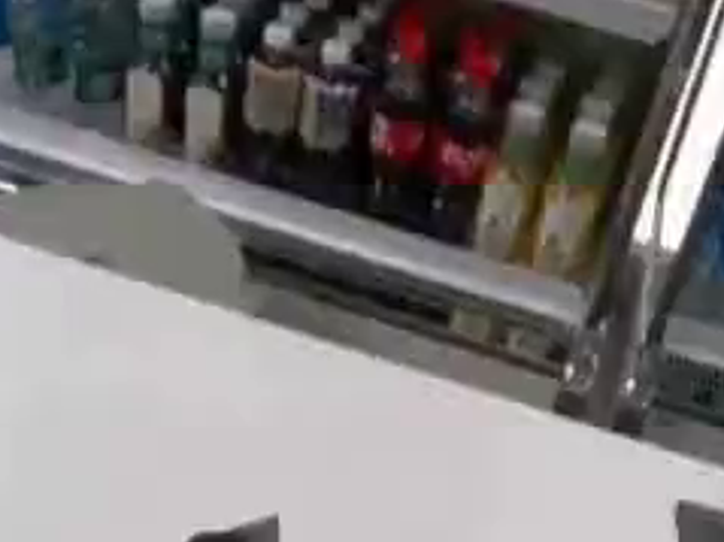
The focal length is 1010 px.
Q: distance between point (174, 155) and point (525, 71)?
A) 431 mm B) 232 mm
A
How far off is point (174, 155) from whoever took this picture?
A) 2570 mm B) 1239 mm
B
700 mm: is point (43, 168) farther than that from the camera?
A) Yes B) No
A
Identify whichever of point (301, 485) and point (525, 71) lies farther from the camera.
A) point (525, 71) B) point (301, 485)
A
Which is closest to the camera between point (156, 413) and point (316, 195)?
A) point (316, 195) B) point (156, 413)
B
